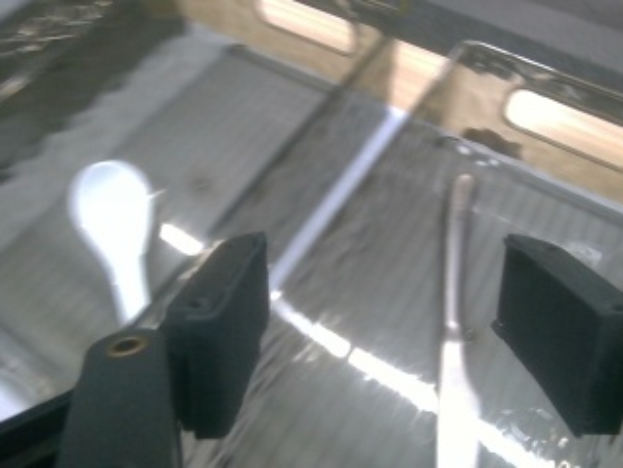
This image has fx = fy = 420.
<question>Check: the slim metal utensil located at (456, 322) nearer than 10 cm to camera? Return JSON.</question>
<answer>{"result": false}</answer>
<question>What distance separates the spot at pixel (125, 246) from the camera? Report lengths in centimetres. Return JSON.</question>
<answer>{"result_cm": 25.2}</answer>
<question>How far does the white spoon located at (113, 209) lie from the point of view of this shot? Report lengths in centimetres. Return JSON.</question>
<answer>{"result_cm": 26.3}</answer>
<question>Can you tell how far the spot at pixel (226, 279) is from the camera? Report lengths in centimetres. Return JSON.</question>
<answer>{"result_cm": 8.0}</answer>
